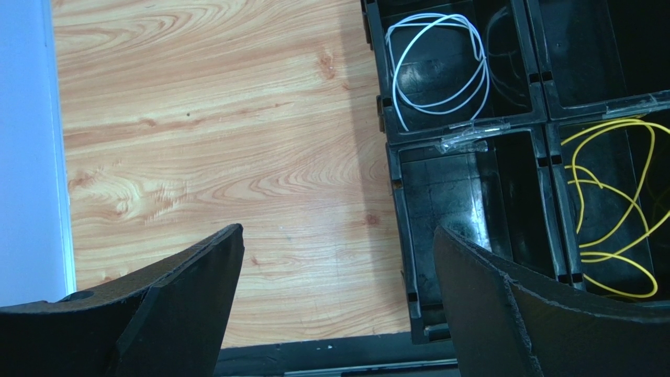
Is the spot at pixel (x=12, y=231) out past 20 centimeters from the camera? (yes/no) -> Yes
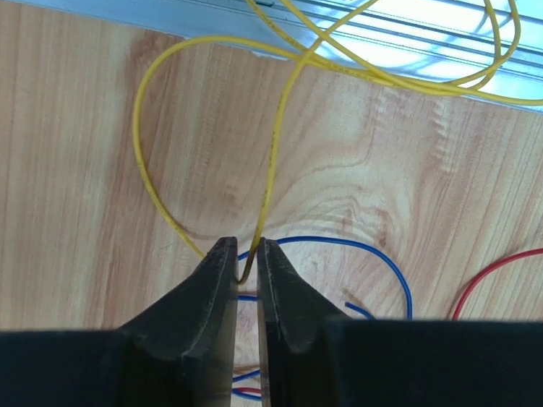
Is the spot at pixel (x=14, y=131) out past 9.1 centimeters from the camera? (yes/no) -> Yes
